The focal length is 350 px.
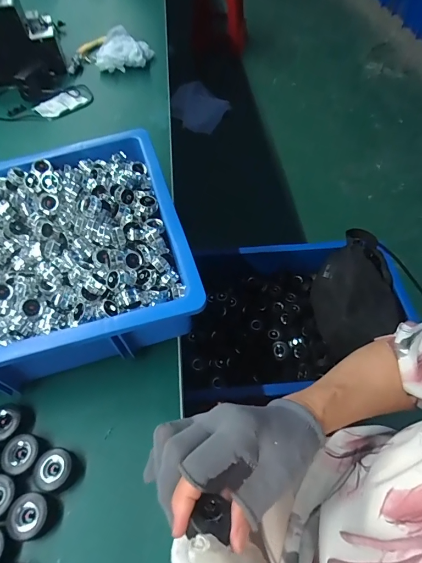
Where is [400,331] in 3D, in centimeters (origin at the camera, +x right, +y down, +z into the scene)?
(22.7, 5.9, 42.0)

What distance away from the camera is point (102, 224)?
398 mm

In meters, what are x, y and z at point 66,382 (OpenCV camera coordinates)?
(-0.164, 0.114, 0.398)

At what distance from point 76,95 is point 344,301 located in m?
0.68

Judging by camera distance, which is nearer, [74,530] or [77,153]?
[74,530]

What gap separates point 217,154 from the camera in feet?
4.38

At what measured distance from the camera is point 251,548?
29.7 cm

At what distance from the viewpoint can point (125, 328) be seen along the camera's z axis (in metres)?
0.33

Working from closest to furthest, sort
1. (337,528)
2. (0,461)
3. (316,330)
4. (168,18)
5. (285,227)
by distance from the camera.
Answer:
(337,528) → (0,461) → (316,330) → (285,227) → (168,18)

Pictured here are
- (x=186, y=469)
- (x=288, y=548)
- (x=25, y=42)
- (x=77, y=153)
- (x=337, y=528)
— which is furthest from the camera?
(x=25, y=42)

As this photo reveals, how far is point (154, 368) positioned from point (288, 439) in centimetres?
18.0

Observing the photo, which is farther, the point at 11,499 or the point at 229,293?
the point at 229,293

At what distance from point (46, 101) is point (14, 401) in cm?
62.1

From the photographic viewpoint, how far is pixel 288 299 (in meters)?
0.76

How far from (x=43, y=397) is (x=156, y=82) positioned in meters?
0.67

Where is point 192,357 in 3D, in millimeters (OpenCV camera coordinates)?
(-35, 144, 672)

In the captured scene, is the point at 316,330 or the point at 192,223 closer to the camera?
the point at 316,330

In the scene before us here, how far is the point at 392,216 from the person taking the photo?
5.867ft

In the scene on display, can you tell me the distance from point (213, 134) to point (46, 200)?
992mm

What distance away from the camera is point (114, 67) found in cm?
78.6

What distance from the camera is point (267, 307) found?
739 millimetres

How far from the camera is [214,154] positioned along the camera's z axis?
1.34 metres

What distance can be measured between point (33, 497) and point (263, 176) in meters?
1.31
